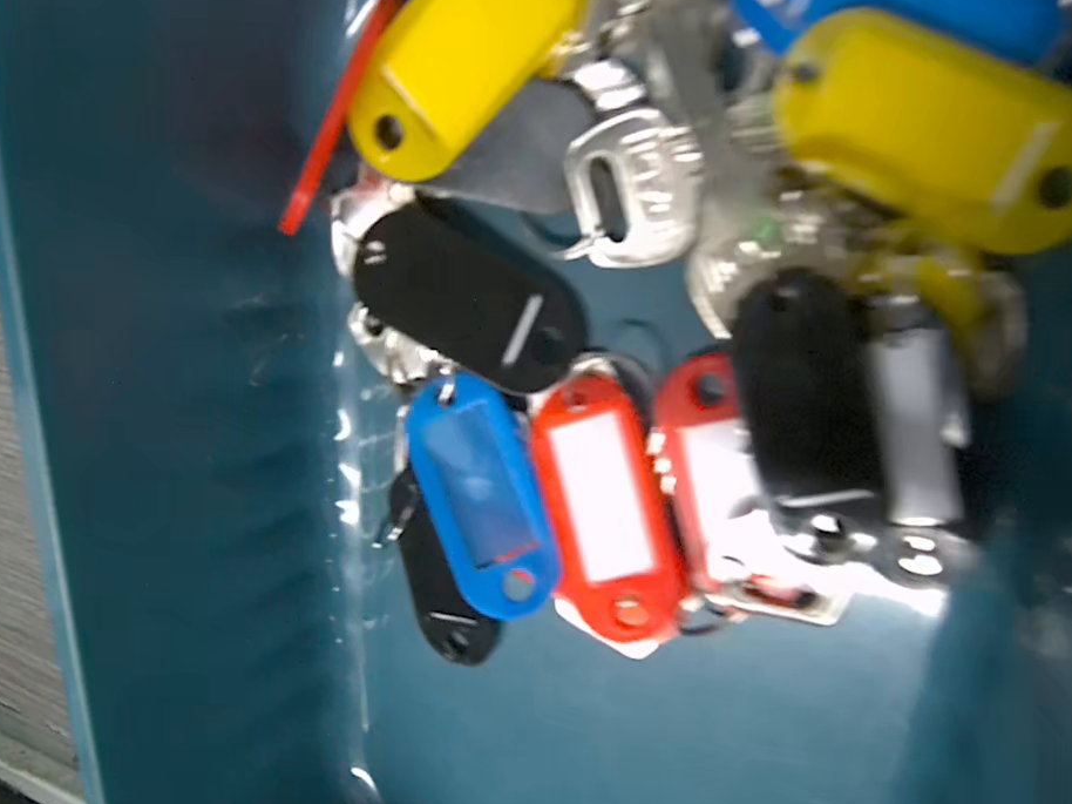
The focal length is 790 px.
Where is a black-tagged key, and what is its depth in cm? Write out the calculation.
Location: (445, 283)
Edges: (363, 237), (573, 356)
Size in the image = √((573 − 363)² + (356 − 237)²) = 241 px
True size ≈ 4.3 cm
Depth = focal length × true size ÷ size in the image = 790 × 4.3 ÷ 241 = 14.1 cm
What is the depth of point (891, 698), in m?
0.149
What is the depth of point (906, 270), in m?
0.112
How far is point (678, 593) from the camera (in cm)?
14.5
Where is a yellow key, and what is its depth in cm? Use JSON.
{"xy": [921, 122], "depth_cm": 10.2}
